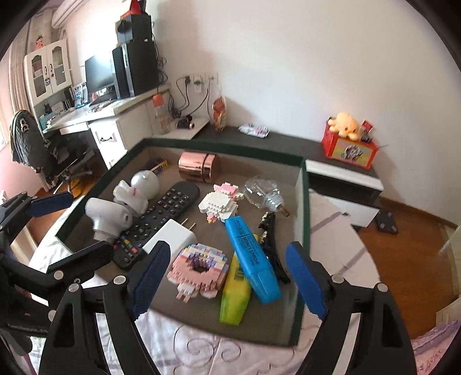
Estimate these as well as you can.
the blue highlighter aperture needed = 2.5 cm
depth at the small brick model at pixel [200, 268] = 16.9 cm
distance the blue highlighter at pixel [255, 264] to the small brick model at pixel [200, 268] = 5.6 cm
